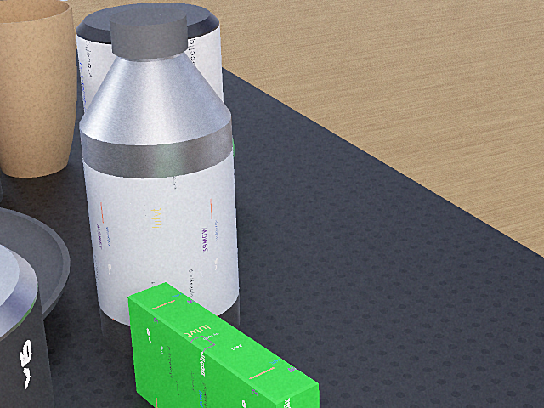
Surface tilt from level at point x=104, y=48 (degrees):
89
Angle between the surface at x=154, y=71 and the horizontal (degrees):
57
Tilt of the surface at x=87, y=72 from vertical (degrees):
0
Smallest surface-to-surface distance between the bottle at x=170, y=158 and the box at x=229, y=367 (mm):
13
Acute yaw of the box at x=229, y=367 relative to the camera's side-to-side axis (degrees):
51
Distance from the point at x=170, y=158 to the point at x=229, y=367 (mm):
90
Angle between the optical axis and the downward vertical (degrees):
66
